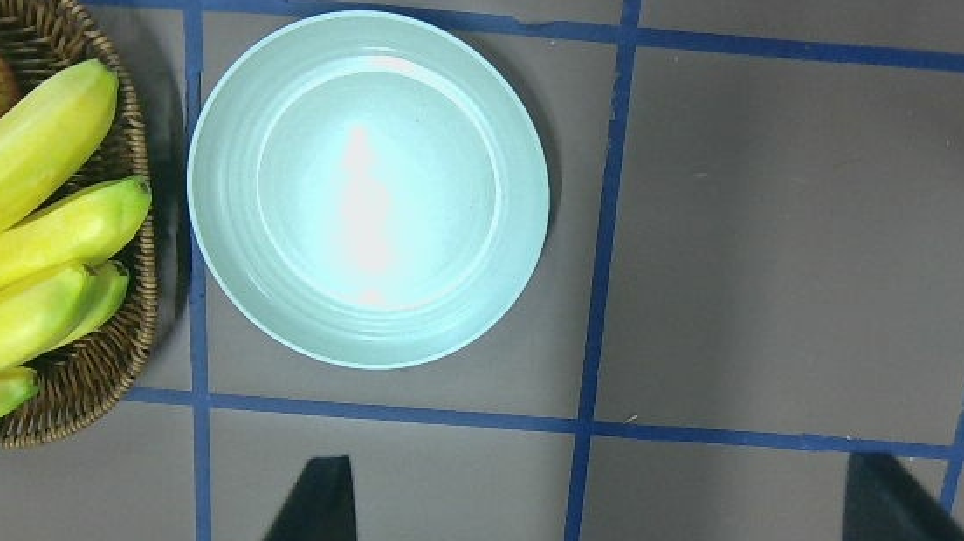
1. Hey, how wide's the plate?
Approximately 19.6 cm.
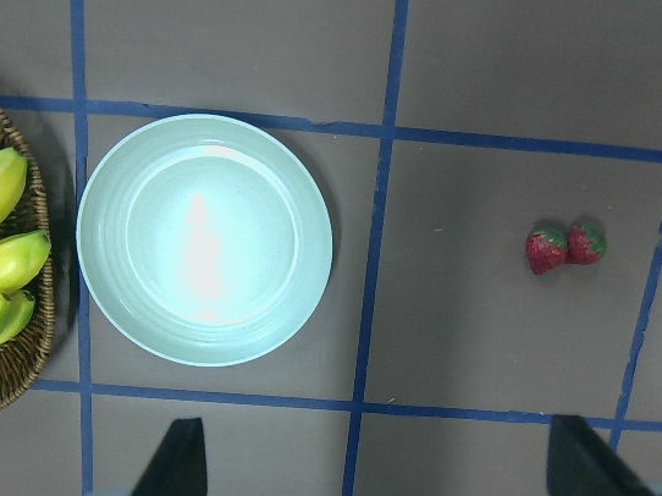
2. Hey, how wide's the small red strawberry located at (546, 243)?
Approximately 3.1 cm.
